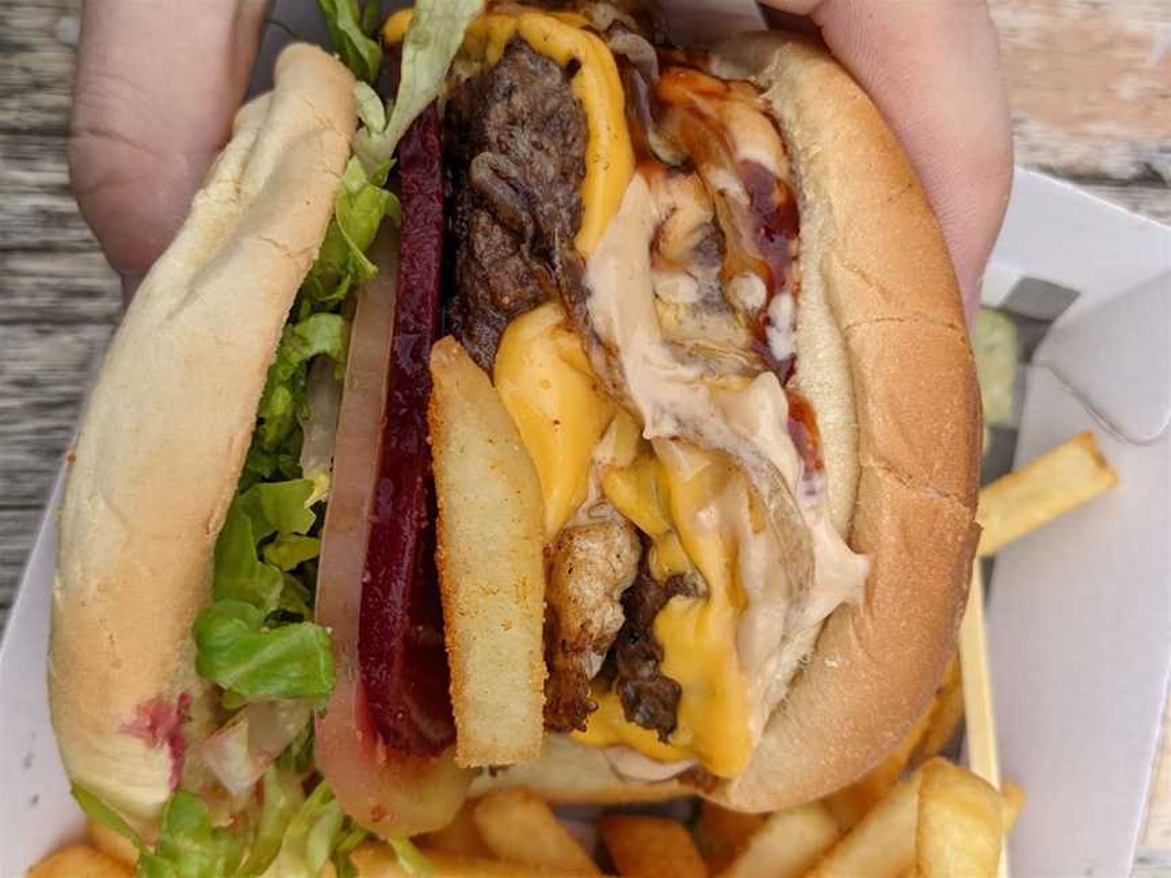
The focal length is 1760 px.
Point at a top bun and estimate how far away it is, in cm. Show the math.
Location: (869, 443)
Edge pixels: (820, 796), (853, 80)
Apparent span = √((853 − 820)² + (796 − 80)²) = 717 px
Real span ≈ 9.9 cm
Depth = focal length × real span ÷ apparent span = 1760 × 9.9 ÷ 717 = 24.3 cm
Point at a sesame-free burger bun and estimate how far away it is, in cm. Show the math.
Location: (185, 441)
Edge pixels: (81, 782), (298, 45)
Apparent span = √((298 − 81)² + (782 − 45)²) = 768 px
Real span ≈ 9.9 cm
Depth = focal length × real span ÷ apparent span = 1760 × 9.9 ÷ 768 = 22.7 cm
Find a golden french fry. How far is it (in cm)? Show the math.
Location: (489, 565)
Edge pixels: (457, 342), (506, 760)
Apparent span = √((506 − 457)² + (760 − 342)²) = 421 px
Real span ≈ 5.5 cm
Depth = focal length × real span ÷ apparent span = 1760 × 5.5 ÷ 421 = 23.0 cm
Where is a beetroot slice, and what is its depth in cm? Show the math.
Location: (407, 484)
Edge pixels: (401, 749), (428, 110)
Apparent span = √((428 − 401)² + (749 − 110)²) = 640 px
Real span ≈ 8.8 cm
Depth = focal length × real span ÷ apparent span = 1760 × 8.8 ÷ 640 = 24.2 cm
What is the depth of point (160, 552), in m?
0.223
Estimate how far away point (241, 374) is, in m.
0.223
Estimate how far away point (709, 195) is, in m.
0.252
